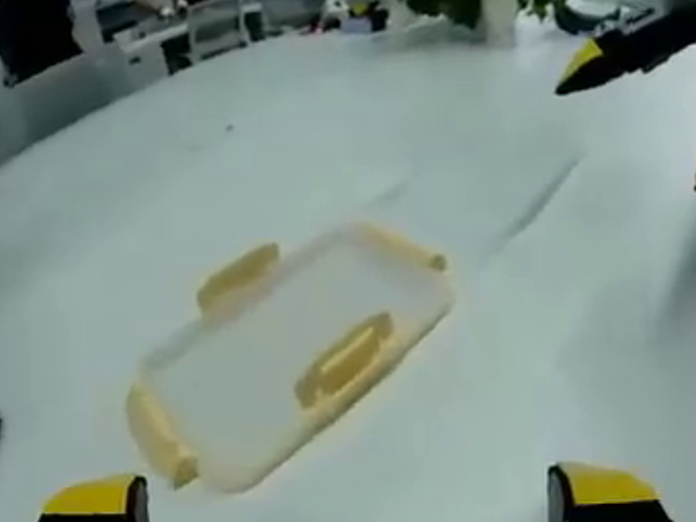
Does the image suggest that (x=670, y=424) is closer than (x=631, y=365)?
Yes

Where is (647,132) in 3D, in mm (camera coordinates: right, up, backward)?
(343, 151, -396)

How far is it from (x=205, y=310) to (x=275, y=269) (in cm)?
5.8

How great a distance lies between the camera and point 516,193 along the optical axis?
12.88 inches

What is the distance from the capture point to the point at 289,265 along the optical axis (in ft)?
0.968

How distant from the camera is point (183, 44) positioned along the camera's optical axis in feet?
8.362

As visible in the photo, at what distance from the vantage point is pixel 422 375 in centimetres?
21.3

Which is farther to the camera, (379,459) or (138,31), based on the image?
(138,31)

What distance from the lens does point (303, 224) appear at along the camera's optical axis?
0.336 m

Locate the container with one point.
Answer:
(295, 373)

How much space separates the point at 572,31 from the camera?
0.807 m

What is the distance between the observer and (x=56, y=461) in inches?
7.55

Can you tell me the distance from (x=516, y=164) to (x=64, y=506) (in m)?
0.389

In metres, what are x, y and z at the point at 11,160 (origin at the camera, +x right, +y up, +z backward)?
(-0.786, 0.243, -0.773)

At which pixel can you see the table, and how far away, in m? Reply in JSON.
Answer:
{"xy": [500, 400], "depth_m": 0.193}

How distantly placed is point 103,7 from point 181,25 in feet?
6.116

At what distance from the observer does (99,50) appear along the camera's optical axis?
0.875 metres

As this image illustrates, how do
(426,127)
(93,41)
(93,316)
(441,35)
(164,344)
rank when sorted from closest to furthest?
(164,344) < (93,316) < (426,127) < (441,35) < (93,41)

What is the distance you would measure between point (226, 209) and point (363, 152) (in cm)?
14.5
